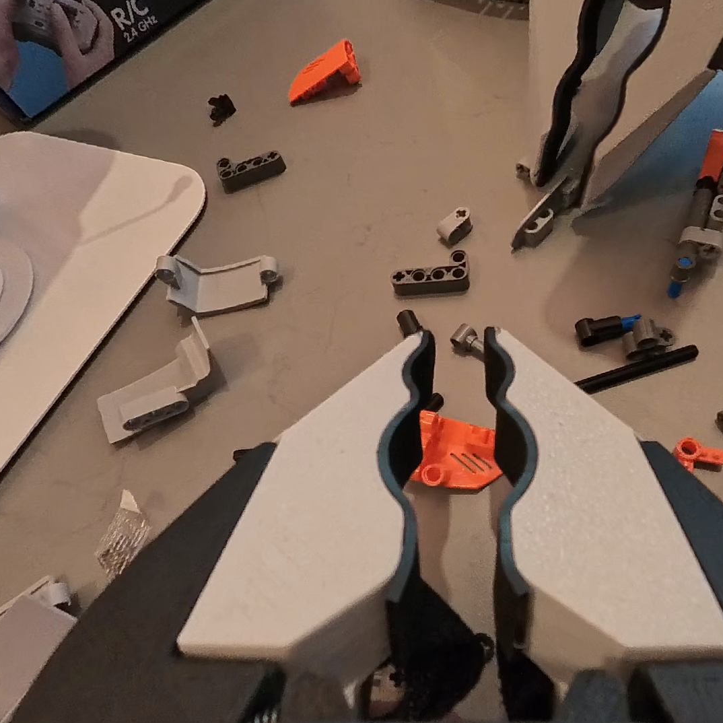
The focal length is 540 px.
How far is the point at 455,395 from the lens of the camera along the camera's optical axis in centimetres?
19.6

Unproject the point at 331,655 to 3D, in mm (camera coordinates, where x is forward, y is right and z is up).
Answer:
(66, -3, -36)

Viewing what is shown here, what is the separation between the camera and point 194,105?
1.099 feet

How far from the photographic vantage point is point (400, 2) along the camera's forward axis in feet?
1.102

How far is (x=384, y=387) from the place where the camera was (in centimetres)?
11.0

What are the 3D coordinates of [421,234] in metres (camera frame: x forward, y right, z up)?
(0.240, 0.029, 0.055)

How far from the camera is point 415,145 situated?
0.887 feet

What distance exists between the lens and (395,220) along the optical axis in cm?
24.9

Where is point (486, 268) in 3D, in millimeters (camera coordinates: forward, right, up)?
(221, 54, 38)

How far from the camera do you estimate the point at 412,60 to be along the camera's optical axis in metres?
0.304

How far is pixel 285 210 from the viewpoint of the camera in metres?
0.271

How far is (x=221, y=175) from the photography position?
0.287 metres
